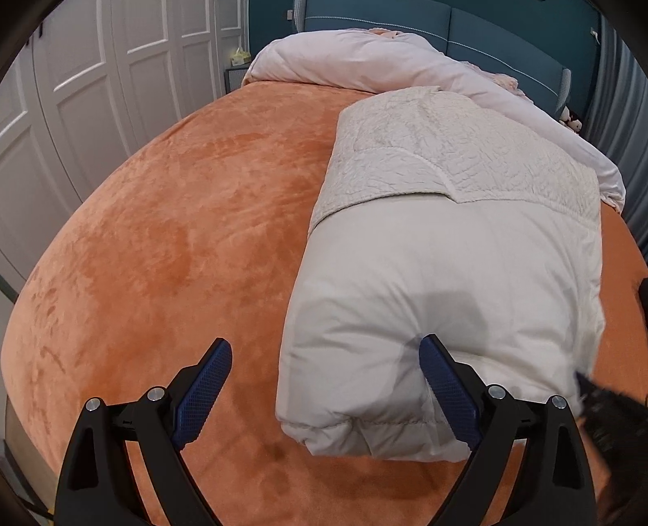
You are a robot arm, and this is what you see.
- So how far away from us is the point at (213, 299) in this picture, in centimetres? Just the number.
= 21
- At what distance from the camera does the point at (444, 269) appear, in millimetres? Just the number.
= 105
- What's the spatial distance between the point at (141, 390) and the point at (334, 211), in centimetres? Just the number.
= 20
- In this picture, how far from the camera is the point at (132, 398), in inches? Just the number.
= 6
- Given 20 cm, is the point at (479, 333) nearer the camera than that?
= Yes
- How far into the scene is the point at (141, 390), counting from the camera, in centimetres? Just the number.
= 15
